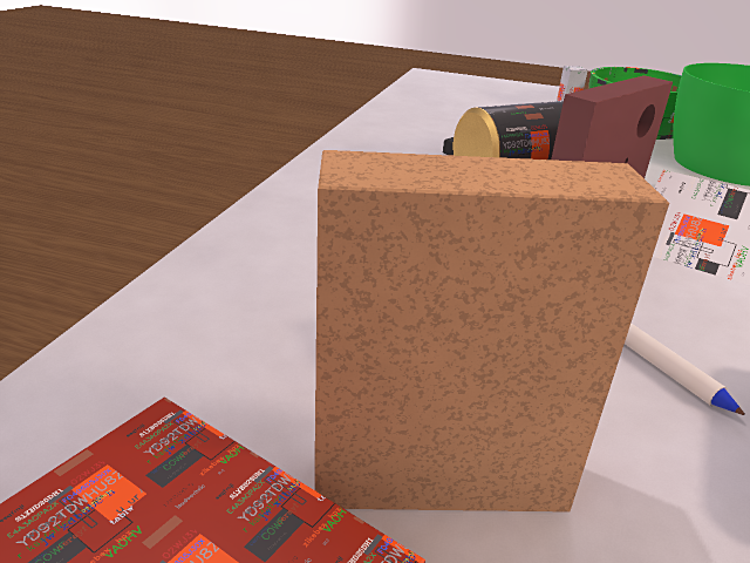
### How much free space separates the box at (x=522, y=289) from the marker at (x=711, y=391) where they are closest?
Approx. 10.3cm.

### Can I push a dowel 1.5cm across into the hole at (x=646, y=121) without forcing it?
Yes.

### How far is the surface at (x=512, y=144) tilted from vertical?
Approx. 22°.

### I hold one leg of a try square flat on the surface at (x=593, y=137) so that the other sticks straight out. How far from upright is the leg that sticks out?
Approx. 89°.

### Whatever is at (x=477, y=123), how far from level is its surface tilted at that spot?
Approx. 89°.

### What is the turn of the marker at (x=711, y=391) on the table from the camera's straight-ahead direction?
Approx. 30°.

